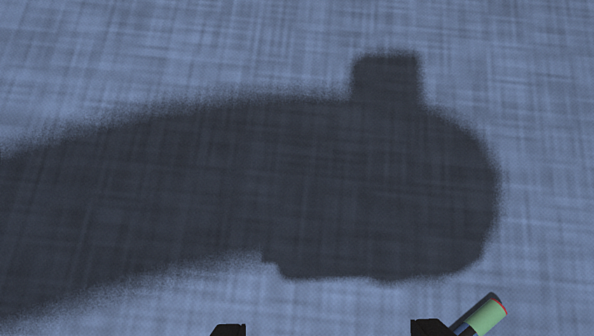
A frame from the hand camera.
**Question:** Could you estimate how far the spot at (279, 115) is from the camera?
**Answer:** 25 cm

**Question:** How much distance separates the camera from the battery seen at (482, 319)?
**Answer:** 21 cm

**Question:** Report the point-to-point distance between the battery seen at (482, 319) and the spot at (509, 180).
**Answer:** 8 cm

**Question:** Tell me the distance from the viewpoint to the spot at (509, 180).
**Answer:** 24 cm

**Question:** Tell me the distance between the spot at (551, 99) and the spot at (279, 115).
**Answer:** 17 cm

**Question:** distance from the spot at (588, 269) to the spot at (202, 171)?
**Answer:** 22 cm

**Question:** How far would I have to move to get from the spot at (445, 213) to the spot at (223, 157) in a straight line?
**Answer:** 13 cm

